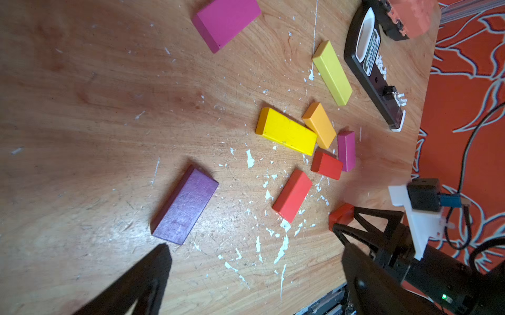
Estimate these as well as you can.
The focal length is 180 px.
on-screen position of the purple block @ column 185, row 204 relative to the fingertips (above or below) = above
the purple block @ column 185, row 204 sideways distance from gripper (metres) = left by 0.059
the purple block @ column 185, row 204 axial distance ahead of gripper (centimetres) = 5.3
